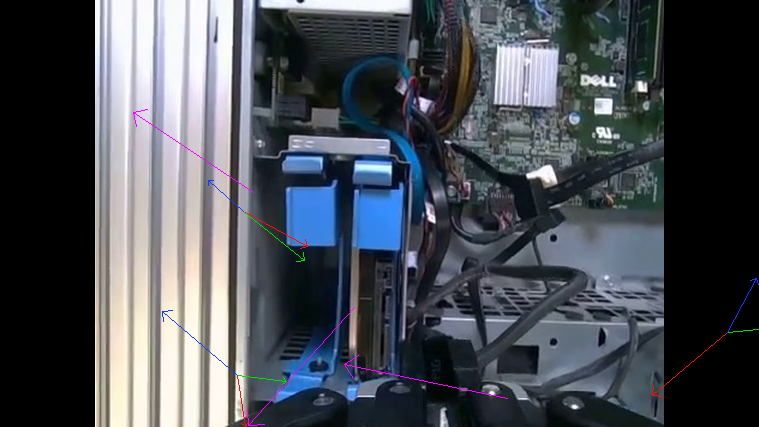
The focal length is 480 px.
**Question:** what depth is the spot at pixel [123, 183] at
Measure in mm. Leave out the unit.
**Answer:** 365

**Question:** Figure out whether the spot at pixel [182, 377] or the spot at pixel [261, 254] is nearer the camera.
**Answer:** spot at pixel [261, 254]

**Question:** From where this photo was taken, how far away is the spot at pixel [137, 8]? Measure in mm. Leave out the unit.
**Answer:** 357

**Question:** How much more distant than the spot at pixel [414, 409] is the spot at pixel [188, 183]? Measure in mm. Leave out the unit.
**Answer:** 260

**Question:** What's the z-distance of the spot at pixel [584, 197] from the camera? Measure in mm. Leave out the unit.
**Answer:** 338

